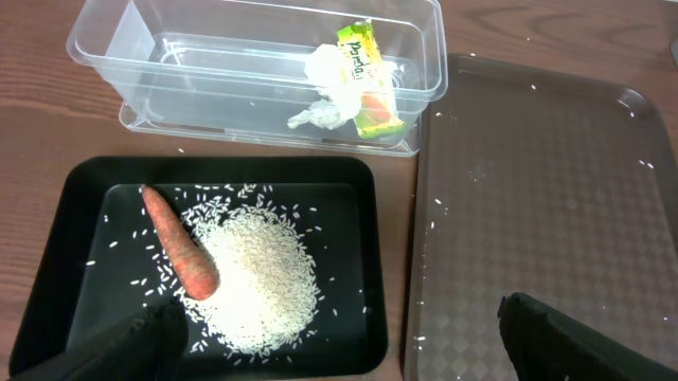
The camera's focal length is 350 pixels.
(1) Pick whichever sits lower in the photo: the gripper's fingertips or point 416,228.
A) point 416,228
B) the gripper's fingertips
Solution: B) the gripper's fingertips
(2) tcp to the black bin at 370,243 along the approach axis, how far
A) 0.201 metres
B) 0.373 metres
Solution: A) 0.201 metres
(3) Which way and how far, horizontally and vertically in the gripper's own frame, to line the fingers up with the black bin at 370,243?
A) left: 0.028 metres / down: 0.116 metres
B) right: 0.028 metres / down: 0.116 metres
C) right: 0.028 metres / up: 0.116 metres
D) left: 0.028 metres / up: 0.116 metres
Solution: B) right: 0.028 metres / down: 0.116 metres
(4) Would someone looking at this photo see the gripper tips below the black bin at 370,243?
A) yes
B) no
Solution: A) yes
